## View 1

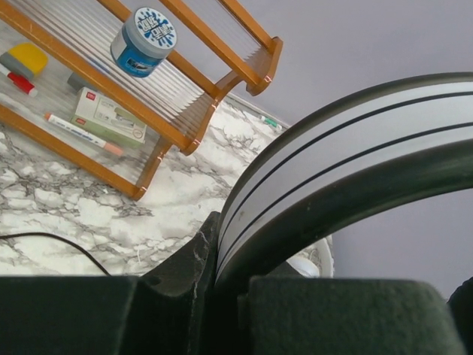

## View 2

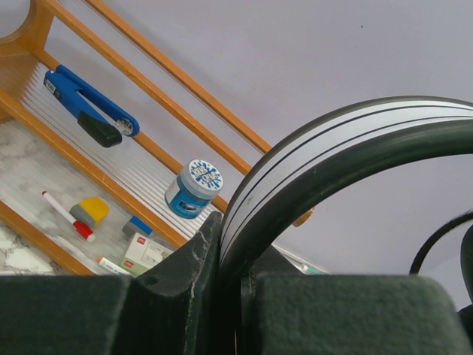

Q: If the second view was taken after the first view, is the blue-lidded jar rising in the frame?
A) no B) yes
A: A
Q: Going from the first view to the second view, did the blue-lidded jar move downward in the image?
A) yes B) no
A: A
